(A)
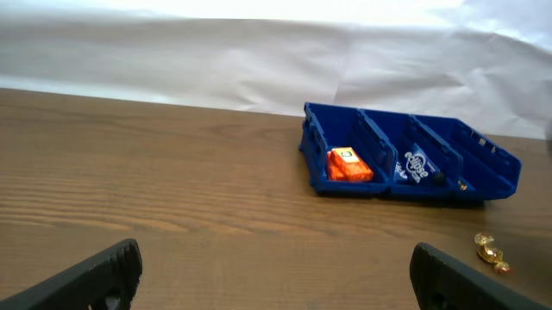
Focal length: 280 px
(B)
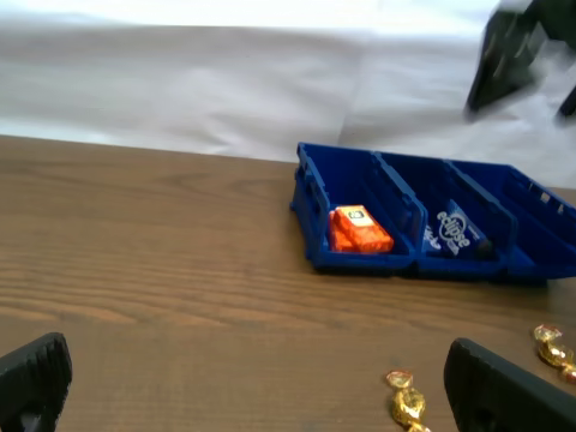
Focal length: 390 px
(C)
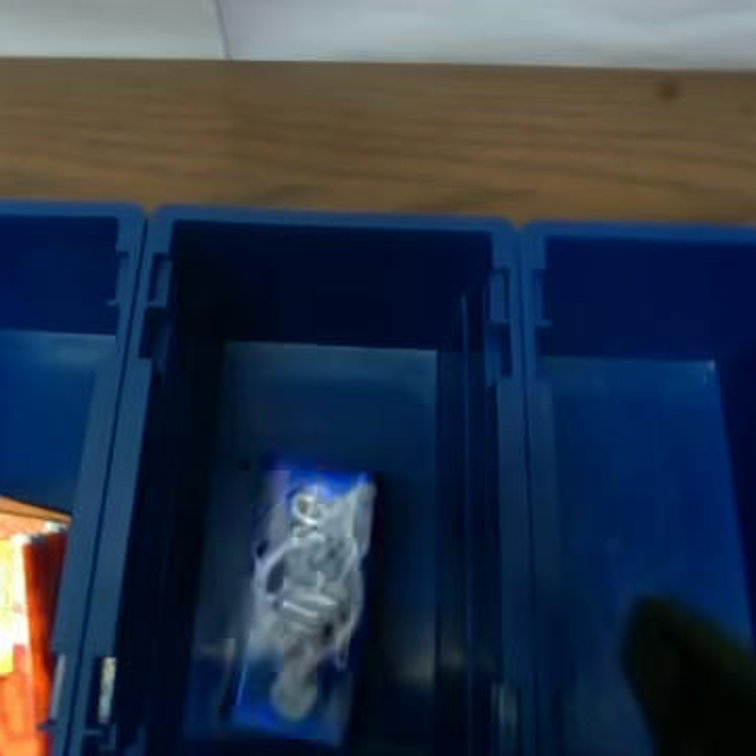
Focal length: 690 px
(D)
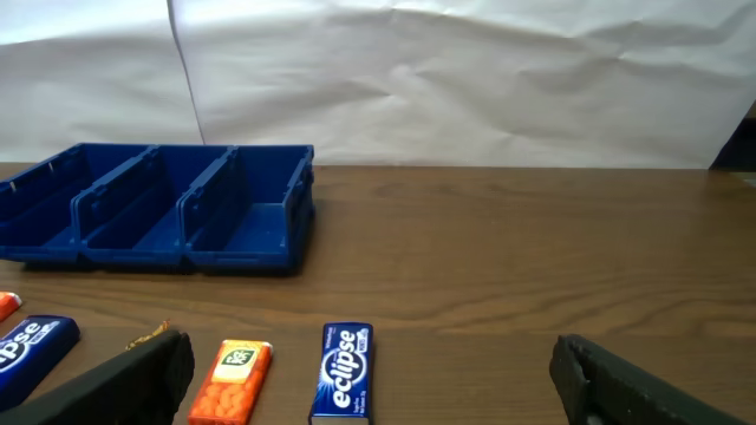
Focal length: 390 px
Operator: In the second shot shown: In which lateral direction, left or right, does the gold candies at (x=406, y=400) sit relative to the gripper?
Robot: right
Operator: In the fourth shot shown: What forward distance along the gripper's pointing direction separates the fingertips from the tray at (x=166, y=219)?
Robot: 327 millimetres
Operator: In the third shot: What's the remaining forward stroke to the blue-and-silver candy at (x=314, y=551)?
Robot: 88 millimetres
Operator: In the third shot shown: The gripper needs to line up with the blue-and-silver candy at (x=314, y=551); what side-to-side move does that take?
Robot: left by 2 millimetres
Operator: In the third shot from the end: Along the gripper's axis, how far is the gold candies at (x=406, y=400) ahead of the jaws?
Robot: 127 millimetres
